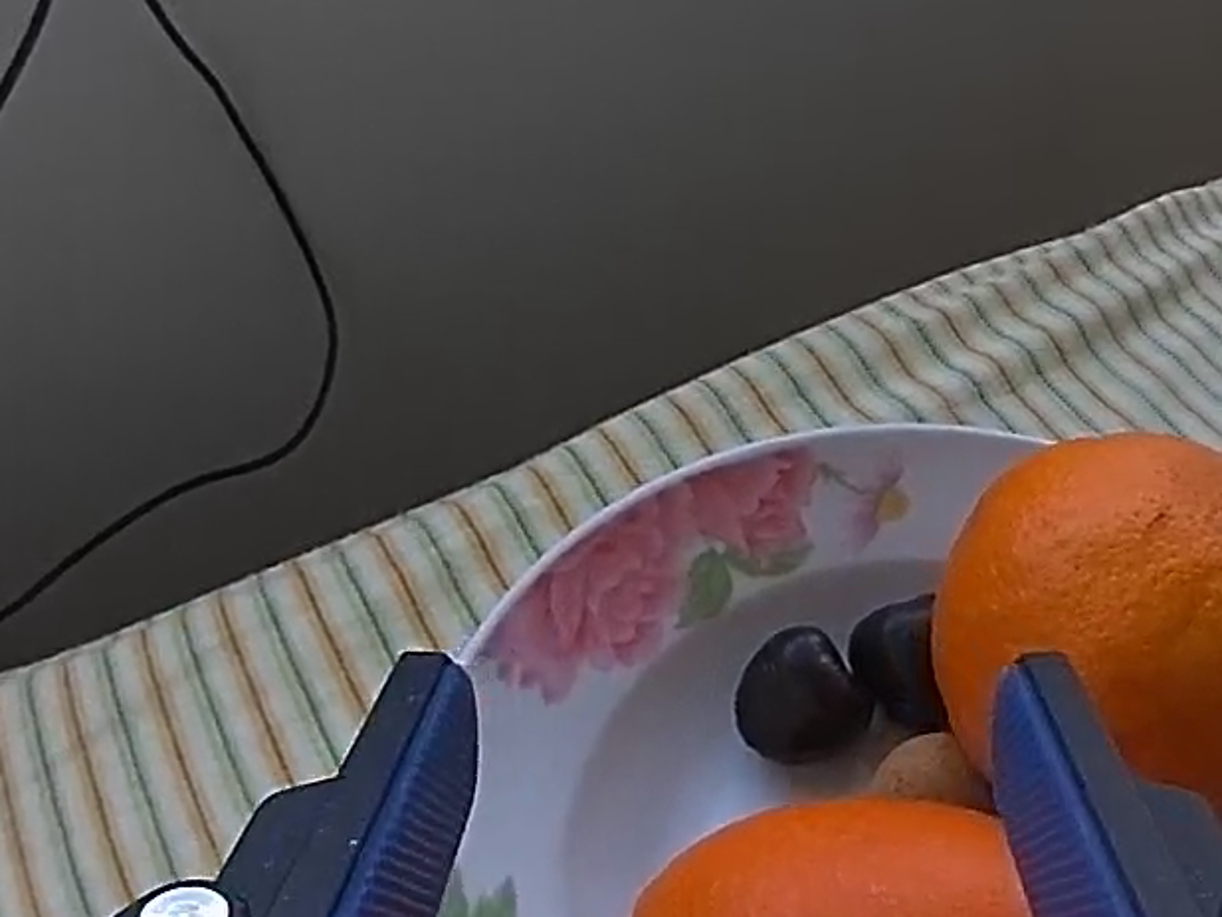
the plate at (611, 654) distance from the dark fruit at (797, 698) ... 1.3 in
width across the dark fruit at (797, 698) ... 0.9 in
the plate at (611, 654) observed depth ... 8.4 in
